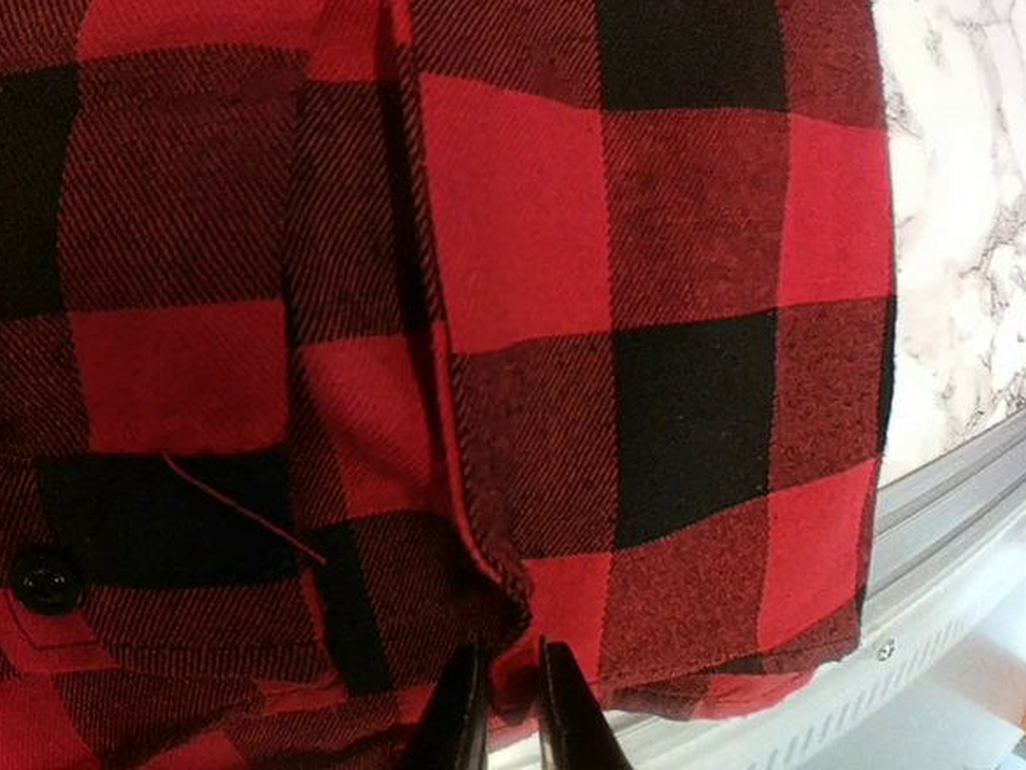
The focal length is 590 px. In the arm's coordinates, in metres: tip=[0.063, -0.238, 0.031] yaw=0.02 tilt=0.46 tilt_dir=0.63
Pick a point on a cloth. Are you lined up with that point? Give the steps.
Cloth: at (413, 285)
Where the gripper would land: (510, 663)
Gap right in the image ≈ -0.012 m
Gap up in the image ≈ 0.064 m
Image right, in the arm's axes = (cos(yaw), sin(yaw)) = (cos(0.02), sin(0.02)) = (1.000, 0.020)
Image up, in the arm's axes = (-sin(yaw), cos(yaw)) = (-0.020, 1.000)
Move = gap right · image right + gap up · image up = -0.012 · (1.000, 0.020) + 0.064 · (-0.020, 1.000) = (-0.013, 0.064) m
Goal = tip + move = (0.063, -0.238) + (-0.013, 0.064) = (0.050, -0.174) m
Distance to move = √((-0.013)² + 0.064²) = 0.065 m
Lined up (within 0.02 m)? 0.065 ≥ 0.02, so no
